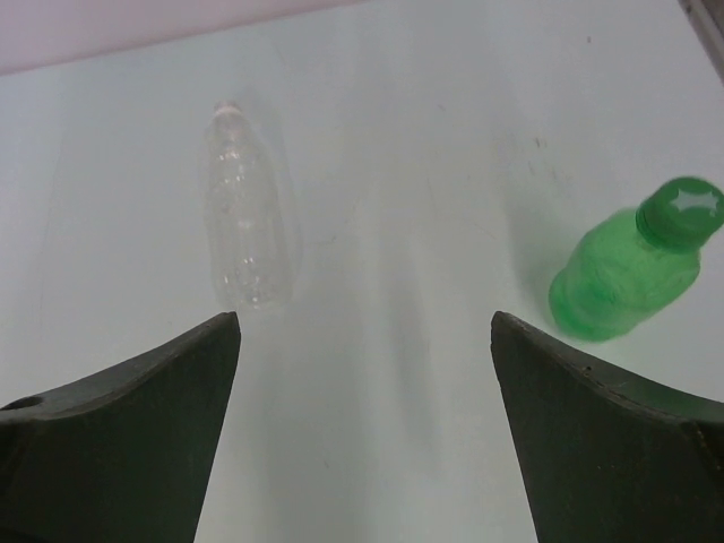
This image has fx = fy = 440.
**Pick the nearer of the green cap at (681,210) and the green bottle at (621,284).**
green cap

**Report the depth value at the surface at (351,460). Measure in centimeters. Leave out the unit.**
32.2

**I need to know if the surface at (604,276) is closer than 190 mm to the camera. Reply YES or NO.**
NO.

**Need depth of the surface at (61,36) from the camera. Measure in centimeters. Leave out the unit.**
51.8

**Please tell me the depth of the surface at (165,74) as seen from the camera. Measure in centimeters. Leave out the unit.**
51.3

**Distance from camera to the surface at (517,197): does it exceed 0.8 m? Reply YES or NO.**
NO.

